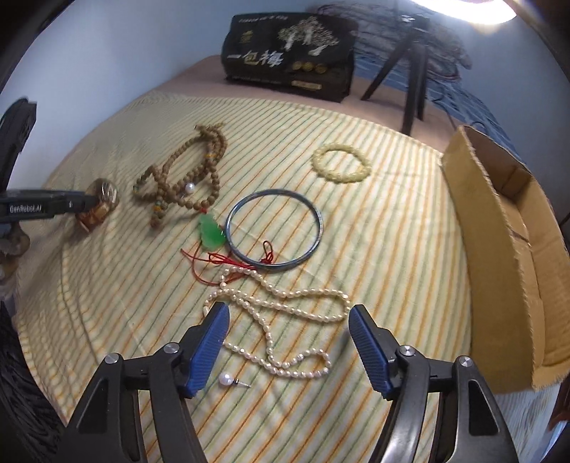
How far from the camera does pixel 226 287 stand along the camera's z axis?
135 mm

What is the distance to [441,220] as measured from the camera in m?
0.164

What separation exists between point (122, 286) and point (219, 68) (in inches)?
20.41

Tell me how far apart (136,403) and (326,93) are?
15.38 inches

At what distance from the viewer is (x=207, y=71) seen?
1.221ft

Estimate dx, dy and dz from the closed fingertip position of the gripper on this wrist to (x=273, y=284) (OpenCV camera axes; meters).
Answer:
(-0.009, -0.013, 0.007)

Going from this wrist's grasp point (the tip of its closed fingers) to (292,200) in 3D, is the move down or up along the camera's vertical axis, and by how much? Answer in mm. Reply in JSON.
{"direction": "up", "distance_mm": 74}

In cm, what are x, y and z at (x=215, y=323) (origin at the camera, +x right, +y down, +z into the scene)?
(-3.2, 3.5, 9.2)

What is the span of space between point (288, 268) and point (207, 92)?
36.0cm

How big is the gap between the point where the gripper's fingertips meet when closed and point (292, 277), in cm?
2.0

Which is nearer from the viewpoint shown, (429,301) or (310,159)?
(429,301)

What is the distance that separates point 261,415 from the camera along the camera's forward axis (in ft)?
0.320

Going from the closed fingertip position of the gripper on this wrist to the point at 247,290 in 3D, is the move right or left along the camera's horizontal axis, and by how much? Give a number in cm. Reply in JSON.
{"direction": "left", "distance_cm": 2.6}

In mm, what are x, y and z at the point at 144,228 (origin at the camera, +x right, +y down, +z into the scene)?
(-121, -16, 158)

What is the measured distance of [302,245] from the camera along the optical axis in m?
0.151

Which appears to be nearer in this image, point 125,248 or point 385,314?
point 385,314

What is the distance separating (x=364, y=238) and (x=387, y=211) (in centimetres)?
3.8

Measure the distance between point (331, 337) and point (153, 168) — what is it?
0.617 feet

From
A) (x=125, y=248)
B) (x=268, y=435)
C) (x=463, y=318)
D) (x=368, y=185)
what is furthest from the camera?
(x=368, y=185)

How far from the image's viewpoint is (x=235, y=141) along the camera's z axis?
0.213 metres

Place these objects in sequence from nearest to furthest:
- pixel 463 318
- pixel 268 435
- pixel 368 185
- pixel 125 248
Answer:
pixel 268 435 < pixel 463 318 < pixel 125 248 < pixel 368 185

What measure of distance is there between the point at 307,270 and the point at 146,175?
0.177 metres

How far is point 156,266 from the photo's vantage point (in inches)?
5.56

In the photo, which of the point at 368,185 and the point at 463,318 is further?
the point at 368,185

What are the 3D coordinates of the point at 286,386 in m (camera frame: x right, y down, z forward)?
(0.000, 0.079, 0.107)

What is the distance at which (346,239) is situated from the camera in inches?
6.03

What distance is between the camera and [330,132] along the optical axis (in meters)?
0.223
